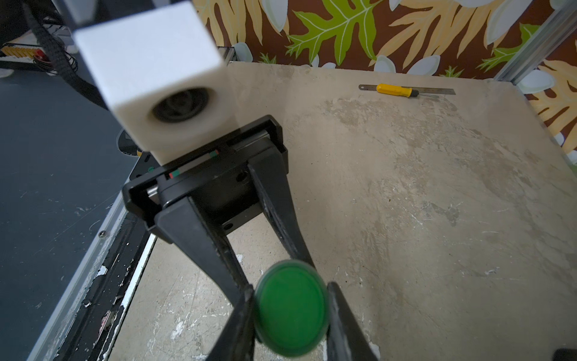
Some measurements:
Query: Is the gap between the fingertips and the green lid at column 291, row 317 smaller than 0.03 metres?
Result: yes
